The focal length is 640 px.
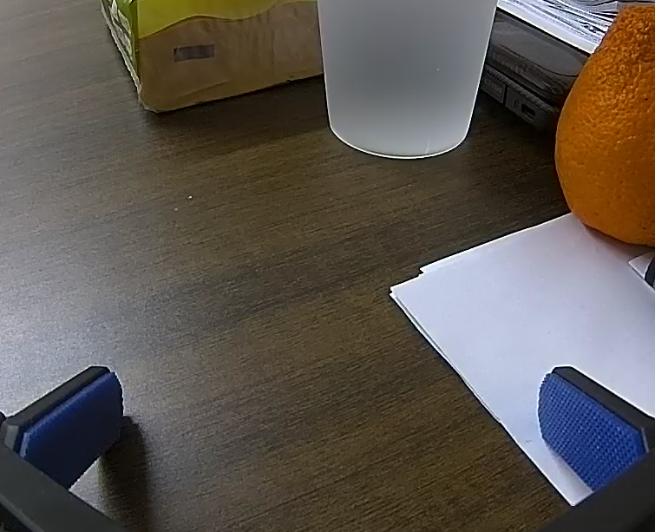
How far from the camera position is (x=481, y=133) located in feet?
0.813

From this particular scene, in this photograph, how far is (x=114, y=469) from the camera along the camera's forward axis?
140 millimetres

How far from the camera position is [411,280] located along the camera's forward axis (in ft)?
0.609

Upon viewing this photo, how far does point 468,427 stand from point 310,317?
0.053 m

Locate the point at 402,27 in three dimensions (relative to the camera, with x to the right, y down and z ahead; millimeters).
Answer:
(24, -77, 199)

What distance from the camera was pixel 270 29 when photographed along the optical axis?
0.254 m

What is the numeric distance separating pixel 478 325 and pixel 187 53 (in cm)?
15.9

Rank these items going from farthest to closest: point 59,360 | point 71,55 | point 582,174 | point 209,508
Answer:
point 71,55
point 582,174
point 59,360
point 209,508

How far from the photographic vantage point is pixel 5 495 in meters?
0.069

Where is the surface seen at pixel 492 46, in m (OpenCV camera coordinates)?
(0.068, -0.089, 0.248)

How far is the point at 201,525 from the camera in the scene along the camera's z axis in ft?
0.428

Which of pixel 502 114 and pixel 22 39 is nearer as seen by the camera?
pixel 502 114

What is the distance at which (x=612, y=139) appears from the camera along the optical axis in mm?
172

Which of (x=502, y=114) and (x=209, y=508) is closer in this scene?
(x=209, y=508)

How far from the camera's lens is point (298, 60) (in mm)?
267

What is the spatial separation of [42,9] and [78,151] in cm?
19.7

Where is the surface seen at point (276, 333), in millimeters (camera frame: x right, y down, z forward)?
(-14, 18, 171)

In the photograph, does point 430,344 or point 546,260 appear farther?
point 546,260

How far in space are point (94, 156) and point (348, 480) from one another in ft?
0.532

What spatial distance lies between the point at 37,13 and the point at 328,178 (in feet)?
0.867

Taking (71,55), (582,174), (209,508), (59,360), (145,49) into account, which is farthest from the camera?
(71,55)

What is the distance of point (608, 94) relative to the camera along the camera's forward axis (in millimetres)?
170

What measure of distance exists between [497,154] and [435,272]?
0.236ft
